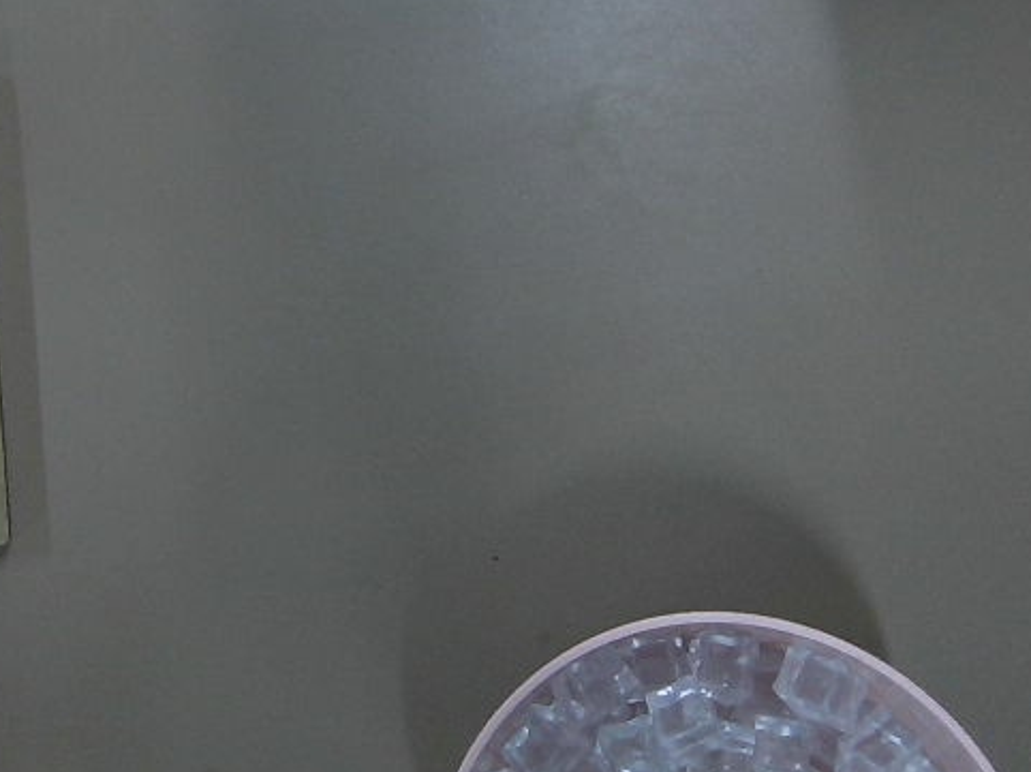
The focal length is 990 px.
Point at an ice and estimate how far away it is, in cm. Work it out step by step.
Pixel: (820, 687)
Edge pixels: (779, 674), (863, 701)
Apparent span = √((863 − 779)² + (701 − 674)²) = 88 px
True span ≈ 3.0 cm
Distance = focal length × true span / apparent span = 990 × 3.0 / 88 = 33.8 cm
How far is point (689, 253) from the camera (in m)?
0.445
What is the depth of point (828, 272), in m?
0.437
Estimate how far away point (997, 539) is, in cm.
41.2
